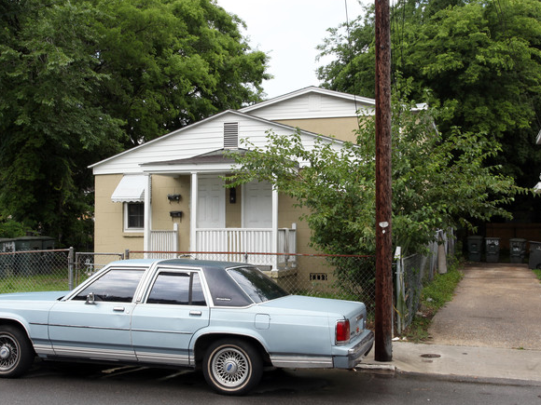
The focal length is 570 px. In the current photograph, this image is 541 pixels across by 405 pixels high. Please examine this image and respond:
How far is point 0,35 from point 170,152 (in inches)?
320

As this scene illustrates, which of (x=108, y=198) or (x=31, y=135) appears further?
(x=31, y=135)

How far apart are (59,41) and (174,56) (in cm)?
792

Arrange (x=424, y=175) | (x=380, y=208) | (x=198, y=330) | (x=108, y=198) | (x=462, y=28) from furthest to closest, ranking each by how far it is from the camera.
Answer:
(x=462, y=28), (x=108, y=198), (x=424, y=175), (x=380, y=208), (x=198, y=330)

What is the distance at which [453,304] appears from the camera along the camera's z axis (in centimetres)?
1303

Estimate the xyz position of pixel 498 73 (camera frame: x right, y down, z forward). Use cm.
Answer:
(1035, -588, 2570)

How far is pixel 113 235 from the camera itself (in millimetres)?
17118

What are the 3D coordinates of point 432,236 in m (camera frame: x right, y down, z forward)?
(2.92, 0.61, 10.20)

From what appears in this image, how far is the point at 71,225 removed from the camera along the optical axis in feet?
79.1

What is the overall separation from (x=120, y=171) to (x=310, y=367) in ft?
39.9

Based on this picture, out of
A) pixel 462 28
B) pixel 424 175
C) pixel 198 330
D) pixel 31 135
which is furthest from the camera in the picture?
pixel 462 28

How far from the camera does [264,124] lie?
1515cm

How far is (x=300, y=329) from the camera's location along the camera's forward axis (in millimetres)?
6108

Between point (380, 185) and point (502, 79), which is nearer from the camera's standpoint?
point (380, 185)

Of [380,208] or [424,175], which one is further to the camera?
[424,175]

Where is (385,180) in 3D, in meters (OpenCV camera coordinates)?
(1.62, -0.31, 7.95)

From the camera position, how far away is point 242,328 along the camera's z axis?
20.6 ft

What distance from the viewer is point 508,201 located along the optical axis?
10115mm

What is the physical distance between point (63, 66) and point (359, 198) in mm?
12501

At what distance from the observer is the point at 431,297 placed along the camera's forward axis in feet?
44.3

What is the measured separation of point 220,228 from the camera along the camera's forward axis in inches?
572

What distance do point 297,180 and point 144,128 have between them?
15721 millimetres

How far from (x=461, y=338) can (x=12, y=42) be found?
17.2 m
